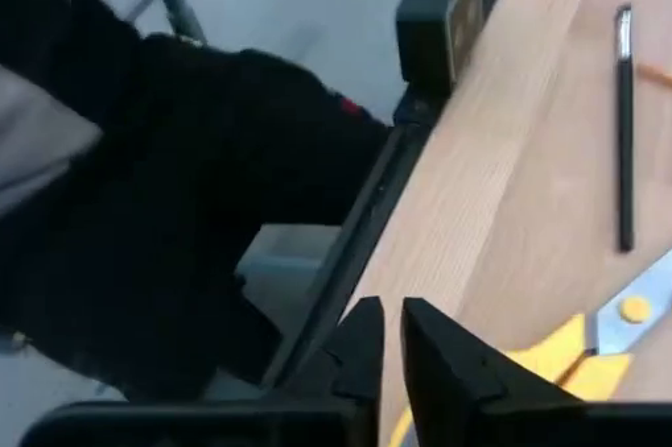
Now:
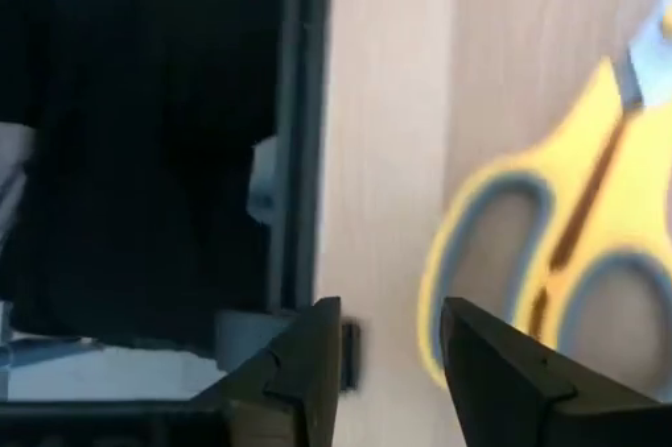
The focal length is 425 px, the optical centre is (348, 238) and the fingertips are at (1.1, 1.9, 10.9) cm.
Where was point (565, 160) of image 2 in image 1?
[542, 365]
